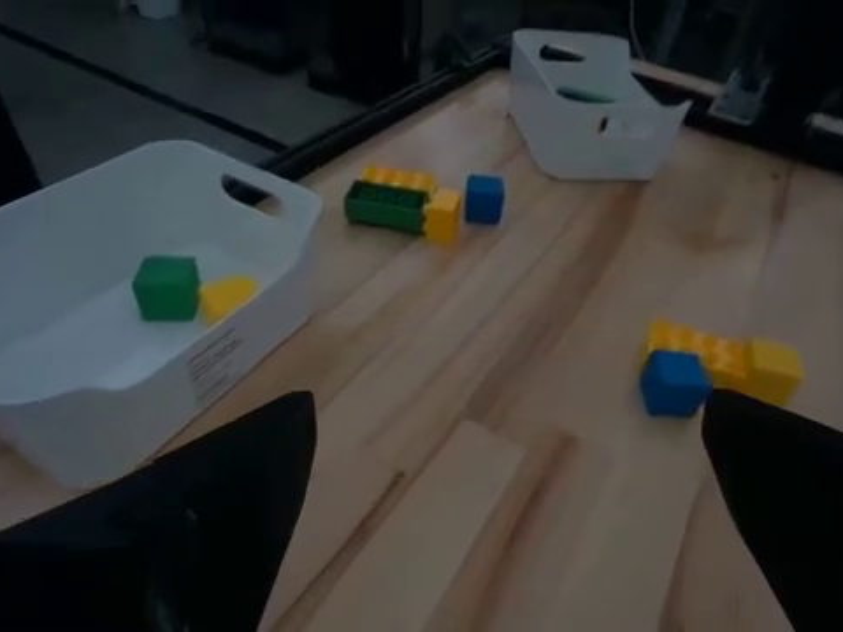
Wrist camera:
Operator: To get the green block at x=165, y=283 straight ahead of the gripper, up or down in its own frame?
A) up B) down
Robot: B)
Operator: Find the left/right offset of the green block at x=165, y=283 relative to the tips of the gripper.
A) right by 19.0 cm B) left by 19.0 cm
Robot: B)
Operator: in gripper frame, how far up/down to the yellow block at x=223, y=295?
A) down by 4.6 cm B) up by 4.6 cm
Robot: A)
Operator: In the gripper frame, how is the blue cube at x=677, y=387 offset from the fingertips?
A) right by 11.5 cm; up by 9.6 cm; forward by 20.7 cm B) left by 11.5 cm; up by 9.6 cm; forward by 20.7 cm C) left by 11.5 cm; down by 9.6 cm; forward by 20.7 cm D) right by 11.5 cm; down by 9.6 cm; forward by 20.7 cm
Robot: D)
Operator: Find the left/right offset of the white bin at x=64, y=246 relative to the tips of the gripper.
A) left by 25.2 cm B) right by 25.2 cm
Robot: A)
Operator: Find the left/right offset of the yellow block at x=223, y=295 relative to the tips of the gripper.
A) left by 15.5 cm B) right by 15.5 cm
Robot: A)
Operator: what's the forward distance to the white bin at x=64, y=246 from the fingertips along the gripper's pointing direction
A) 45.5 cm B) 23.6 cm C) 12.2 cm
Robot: B)
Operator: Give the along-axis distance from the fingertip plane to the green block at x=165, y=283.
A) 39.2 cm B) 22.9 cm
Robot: B)
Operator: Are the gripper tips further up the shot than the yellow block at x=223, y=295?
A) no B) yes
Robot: A)
